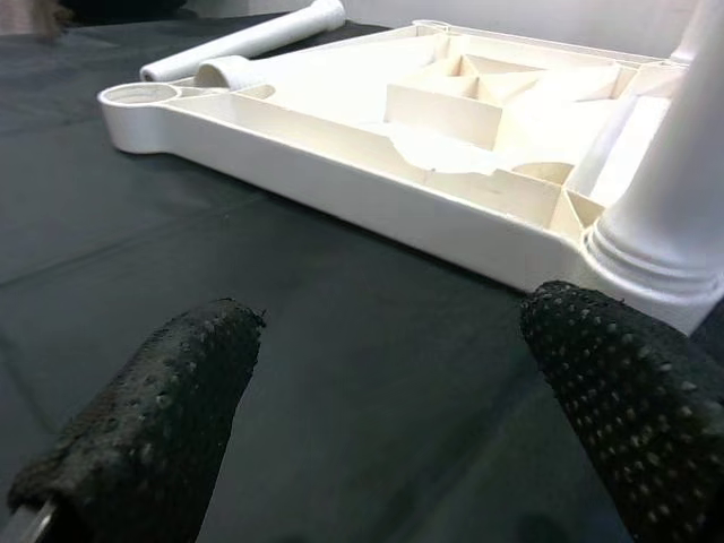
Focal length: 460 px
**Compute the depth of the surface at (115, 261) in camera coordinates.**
0.228 m

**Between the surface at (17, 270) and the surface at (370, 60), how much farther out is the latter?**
0.211 m

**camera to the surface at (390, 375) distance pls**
0.182 m

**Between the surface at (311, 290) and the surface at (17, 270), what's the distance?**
0.139 m

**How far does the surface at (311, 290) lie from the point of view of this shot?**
0.220 m

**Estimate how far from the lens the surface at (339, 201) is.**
0.262 m

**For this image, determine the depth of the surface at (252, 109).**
0.312 m

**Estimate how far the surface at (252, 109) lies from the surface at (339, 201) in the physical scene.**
0.107 m

